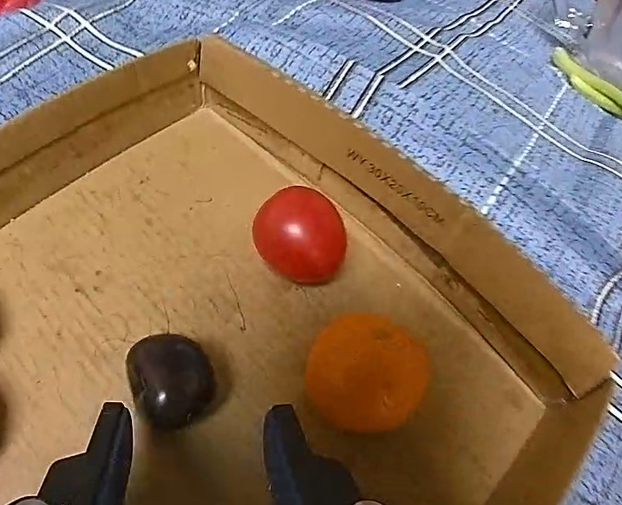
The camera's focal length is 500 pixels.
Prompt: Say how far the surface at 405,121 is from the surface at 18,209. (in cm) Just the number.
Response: 16.9

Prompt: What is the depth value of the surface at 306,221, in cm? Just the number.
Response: 15.6

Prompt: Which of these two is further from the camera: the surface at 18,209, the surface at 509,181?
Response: surface at 509,181

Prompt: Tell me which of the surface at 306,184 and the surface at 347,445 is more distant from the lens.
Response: surface at 306,184

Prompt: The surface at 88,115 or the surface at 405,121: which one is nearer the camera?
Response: surface at 88,115

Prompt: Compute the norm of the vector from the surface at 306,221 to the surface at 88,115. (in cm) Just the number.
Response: 9.5

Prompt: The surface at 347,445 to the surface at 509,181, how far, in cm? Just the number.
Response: 13.4

